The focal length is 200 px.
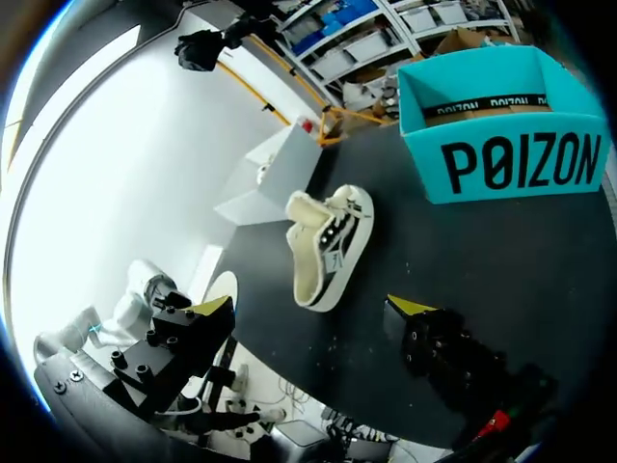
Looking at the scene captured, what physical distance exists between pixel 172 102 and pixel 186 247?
1.264m

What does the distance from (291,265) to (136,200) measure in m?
1.403

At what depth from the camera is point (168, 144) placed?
1.238m

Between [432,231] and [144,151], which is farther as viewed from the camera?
[144,151]

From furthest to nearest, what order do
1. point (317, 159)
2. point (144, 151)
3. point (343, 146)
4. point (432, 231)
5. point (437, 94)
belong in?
1. point (144, 151)
2. point (317, 159)
3. point (343, 146)
4. point (437, 94)
5. point (432, 231)

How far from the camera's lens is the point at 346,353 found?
11.17 inches

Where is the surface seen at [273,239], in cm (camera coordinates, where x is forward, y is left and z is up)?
(60.2, 10.9, -3.2)

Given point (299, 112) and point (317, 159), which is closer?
point (317, 159)

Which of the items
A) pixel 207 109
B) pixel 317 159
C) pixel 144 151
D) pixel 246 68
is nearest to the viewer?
pixel 317 159

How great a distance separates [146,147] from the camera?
3.636ft

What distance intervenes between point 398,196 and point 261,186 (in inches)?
13.11

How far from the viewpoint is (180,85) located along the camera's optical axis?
1.230m

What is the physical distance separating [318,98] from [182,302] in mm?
2300

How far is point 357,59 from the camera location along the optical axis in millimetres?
1489

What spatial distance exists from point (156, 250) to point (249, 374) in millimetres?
1246

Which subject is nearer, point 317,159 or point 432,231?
point 432,231

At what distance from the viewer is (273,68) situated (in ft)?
5.541

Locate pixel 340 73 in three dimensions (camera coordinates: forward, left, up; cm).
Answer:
(173.1, -33.5, 168.4)

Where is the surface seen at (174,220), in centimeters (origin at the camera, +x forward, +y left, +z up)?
(130.8, 103.5, 6.5)

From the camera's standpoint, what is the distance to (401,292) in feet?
0.919

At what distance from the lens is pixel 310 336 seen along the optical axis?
0.347 m

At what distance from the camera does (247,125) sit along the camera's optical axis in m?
1.713

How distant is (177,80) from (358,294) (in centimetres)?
215.1
